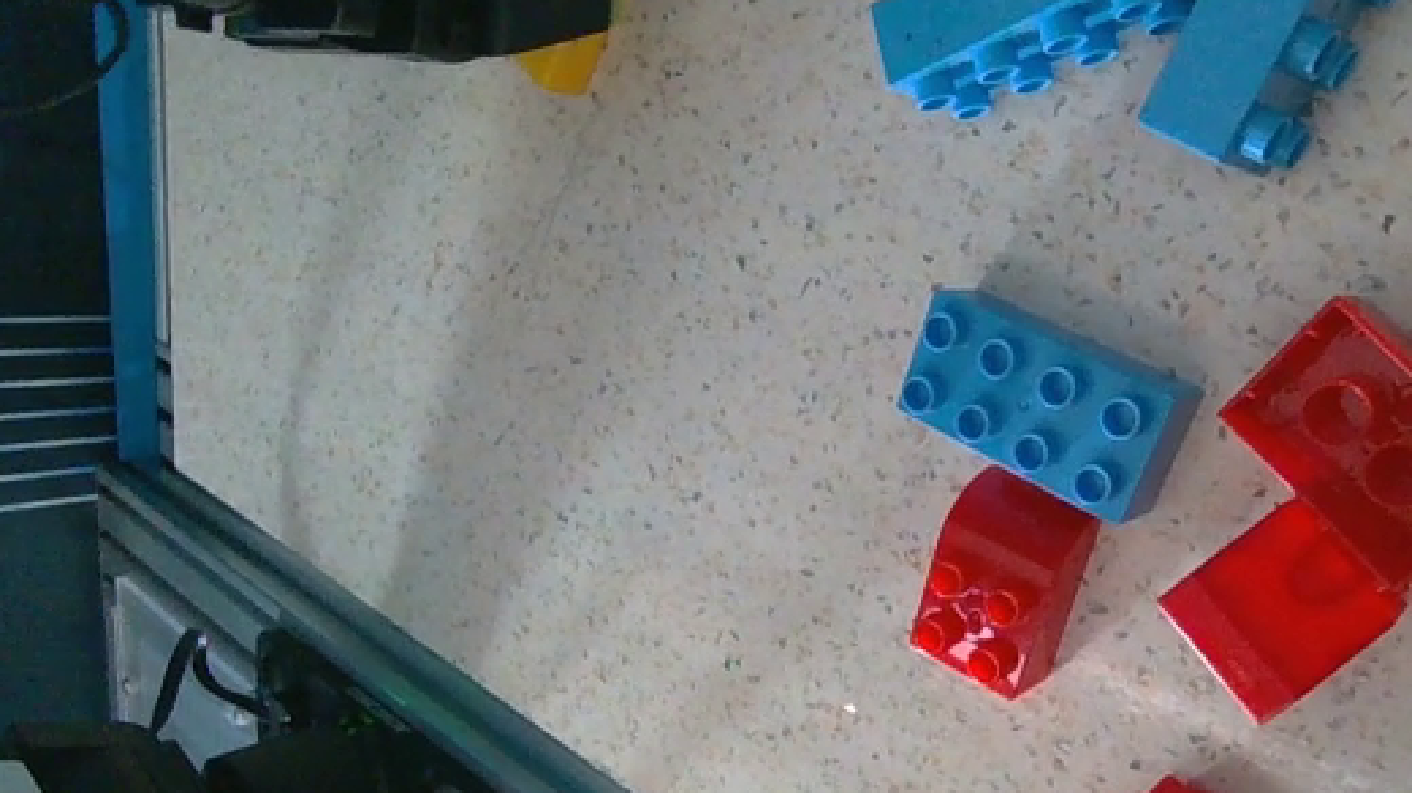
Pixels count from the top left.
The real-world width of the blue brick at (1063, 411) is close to 32 mm.
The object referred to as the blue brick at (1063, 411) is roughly 65 mm long.
